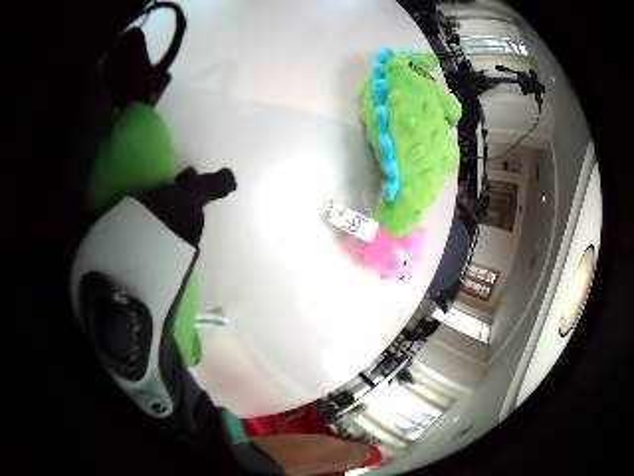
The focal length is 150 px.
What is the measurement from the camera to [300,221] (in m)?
0.127

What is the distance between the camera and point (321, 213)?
0.134 m
